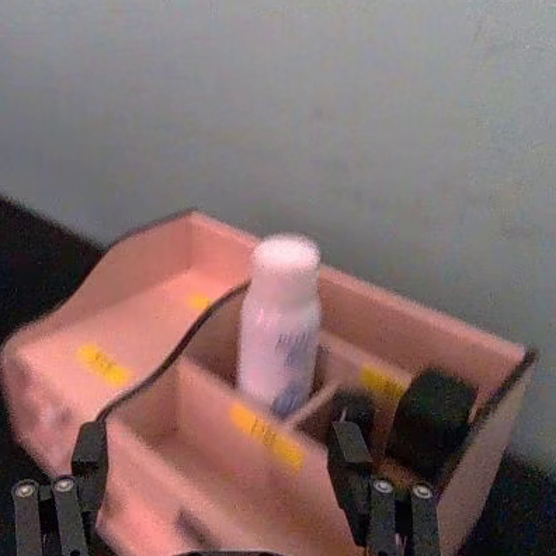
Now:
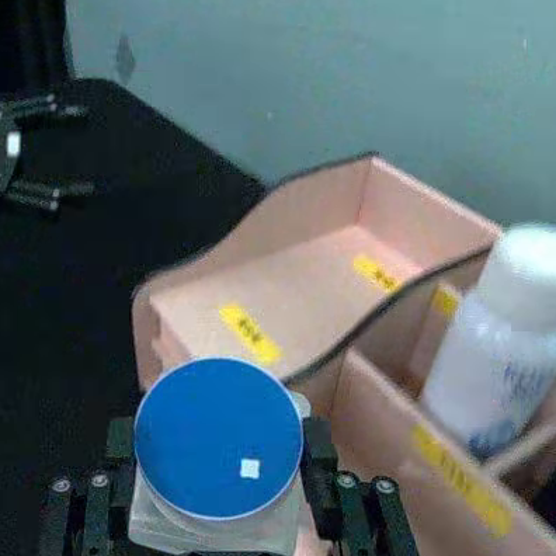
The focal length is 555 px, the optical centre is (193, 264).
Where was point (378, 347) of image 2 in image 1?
[206, 356]
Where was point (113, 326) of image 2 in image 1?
out of view
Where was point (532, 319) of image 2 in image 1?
[283, 299]
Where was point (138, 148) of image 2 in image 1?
[4, 238]
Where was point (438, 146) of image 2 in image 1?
[246, 199]
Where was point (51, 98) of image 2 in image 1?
out of view
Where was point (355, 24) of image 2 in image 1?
[168, 112]
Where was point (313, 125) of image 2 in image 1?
[152, 197]
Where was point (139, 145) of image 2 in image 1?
[5, 235]
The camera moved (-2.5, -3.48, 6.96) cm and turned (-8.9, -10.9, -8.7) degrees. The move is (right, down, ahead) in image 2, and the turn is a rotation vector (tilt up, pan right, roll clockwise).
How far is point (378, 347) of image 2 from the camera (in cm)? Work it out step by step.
In image 1: (206, 356)
Lens distortion: small
With the camera's turn undone = (206, 356) rotated by (8.9, 10.9, 8.7) degrees = (305, 279)
Disparity in x = 305 - 378 = -73 px
Pixels from centre = 305 - 193 = 112 px
Depth = (focal length * move right - pixels from centre * move ahead) / disparity = (555 * (-2.5) - 112 * 6.96) / (-73) = (-1387.5 - 779.52) / (-73) = -2167.02 / (-73) = 29.7 cm
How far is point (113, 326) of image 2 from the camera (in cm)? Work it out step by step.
In image 1: out of view, so can't triangulate
Estimated depth: about 44.4 cm
